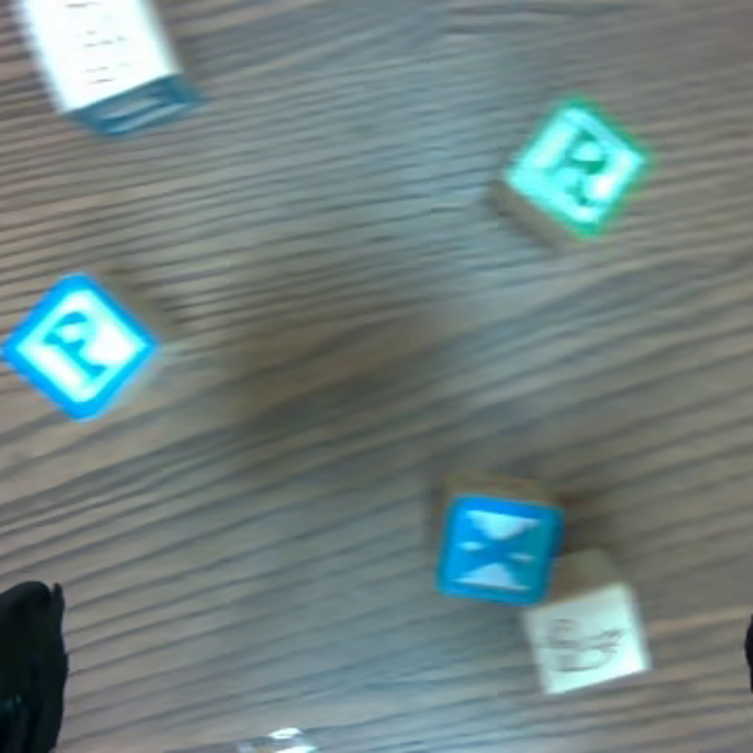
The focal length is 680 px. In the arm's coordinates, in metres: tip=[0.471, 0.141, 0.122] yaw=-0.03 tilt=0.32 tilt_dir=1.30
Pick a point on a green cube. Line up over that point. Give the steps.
Green cube: at (572, 176)
Where the gripper would land: (395, 436)
Offset right in the image ≈ 0.047 m
Offset up in the image ≈ 0.077 m
Image right, in the arm's axes = (cos(yaw), sin(yaw)) = (cos(-0.03), sin(-0.03)) = (1.000, -0.030)
Image up, in the arm's axes = (-sin(yaw), cos(yaw)) = (0.030, 1.000)
Move = offset right × image right + offset up × image up = 0.047 × (1.000, -0.030) + 0.077 × (0.030, 1.000) = (0.049, 0.076) m
Target = tip + move = (0.471, 0.141) + (0.049, 0.076) = (0.520, 0.217) m
Distance to move = √(0.049² + 0.076²) = 0.090 m
Already lined up (within 0.02 m)? 0.090 ≥ 0.02, so no
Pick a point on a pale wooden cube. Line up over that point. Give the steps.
Pale wooden cube: at (586, 628)
Where the gripper would land: (395, 436)
Offset right in the image ≈ 0.056 m
Offset up in the image ≈ -0.050 m
Image right, in the arm's axes = (cos(yaw), sin(yaw)) = (cos(-0.03), sin(-0.03)) = (1.000, -0.030)
Image up, in the arm's axes = (-sin(yaw), cos(yaw)) = (0.030, 1.000)
Move = offset right × image right + offset up × image up = 0.056 × (1.000, -0.030) + (-0.050) × (0.030, 1.000) = (0.054, -0.052) m
Target = tip + move = (0.471, 0.141) + (0.054, -0.052) = (0.525, 0.089) m
Distance to move = √(0.054² + (-0.052)²) = 0.075 m
Already lined up (within 0.02 m)? 0.075 ≥ 0.02, so no
